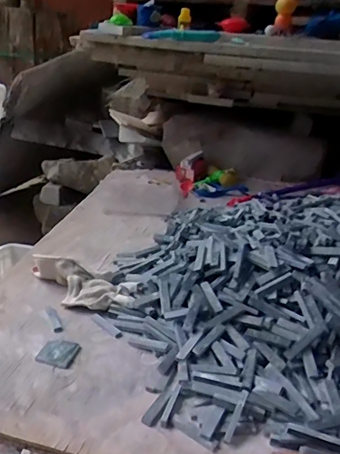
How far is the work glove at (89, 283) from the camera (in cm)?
81.4
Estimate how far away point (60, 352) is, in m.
0.686
